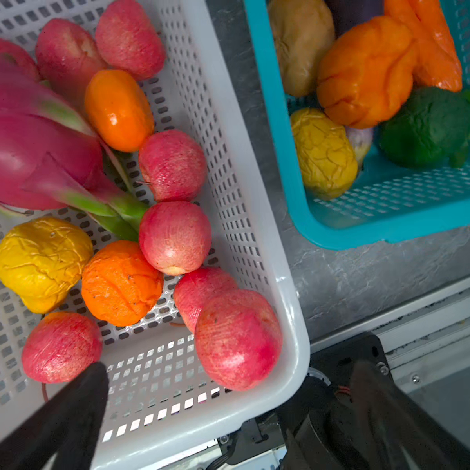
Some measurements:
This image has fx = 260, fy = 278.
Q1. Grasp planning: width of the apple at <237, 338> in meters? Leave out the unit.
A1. 0.056

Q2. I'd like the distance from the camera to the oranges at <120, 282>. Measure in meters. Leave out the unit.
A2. 0.216

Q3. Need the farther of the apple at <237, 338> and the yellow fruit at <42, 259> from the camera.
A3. yellow fruit

